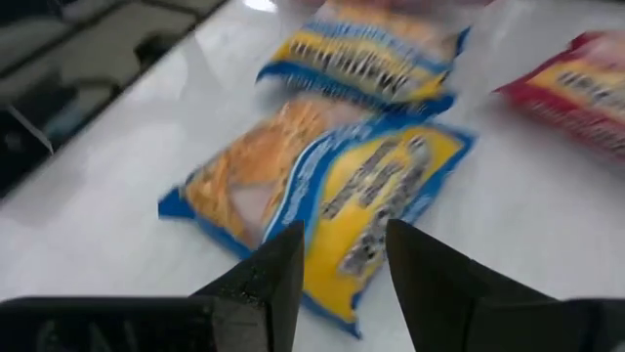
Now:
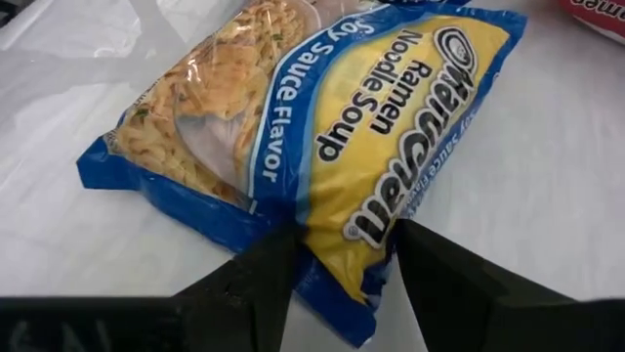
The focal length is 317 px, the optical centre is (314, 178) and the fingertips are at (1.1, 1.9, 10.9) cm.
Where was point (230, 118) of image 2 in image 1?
[265, 186]
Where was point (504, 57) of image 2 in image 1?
[456, 160]
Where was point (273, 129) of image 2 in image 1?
[293, 197]
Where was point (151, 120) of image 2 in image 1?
[211, 183]
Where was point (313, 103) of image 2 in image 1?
[322, 181]
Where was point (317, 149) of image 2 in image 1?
[321, 211]
